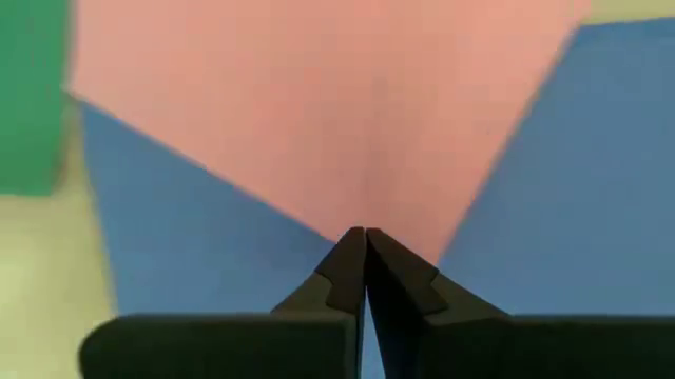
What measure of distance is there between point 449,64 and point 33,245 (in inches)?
6.02

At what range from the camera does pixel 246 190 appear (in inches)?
4.59

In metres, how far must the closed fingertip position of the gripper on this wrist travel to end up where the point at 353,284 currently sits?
0.042

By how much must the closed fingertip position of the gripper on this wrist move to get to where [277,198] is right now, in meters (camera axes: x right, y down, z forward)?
(-0.031, -0.016, 0.009)

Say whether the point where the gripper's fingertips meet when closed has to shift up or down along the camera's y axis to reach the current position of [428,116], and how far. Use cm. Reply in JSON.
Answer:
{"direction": "up", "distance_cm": 4.4}

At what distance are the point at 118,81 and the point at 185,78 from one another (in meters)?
0.021

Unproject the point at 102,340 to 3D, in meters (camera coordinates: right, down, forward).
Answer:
(-0.023, 0.015, 0.034)

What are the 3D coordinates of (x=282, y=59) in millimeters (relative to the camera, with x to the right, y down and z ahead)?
(-18, -43, 112)

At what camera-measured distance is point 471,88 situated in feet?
0.386

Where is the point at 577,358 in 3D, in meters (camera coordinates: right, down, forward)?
(0.025, 0.017, 0.035)

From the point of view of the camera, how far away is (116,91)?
0.110m

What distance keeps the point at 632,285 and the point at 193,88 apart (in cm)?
17.8

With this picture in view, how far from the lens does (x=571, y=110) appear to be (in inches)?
4.78

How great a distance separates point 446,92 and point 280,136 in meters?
0.059

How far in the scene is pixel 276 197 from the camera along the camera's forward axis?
0.386 feet

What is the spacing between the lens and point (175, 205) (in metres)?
0.115

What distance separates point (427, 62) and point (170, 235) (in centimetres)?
10.5

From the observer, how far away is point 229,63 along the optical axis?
111 millimetres

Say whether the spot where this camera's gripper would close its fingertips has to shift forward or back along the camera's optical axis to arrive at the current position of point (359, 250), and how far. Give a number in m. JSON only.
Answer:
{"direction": "back", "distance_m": 0.023}

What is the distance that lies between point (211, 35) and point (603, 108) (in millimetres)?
139

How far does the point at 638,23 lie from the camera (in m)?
0.119

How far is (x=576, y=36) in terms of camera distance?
0.388 ft
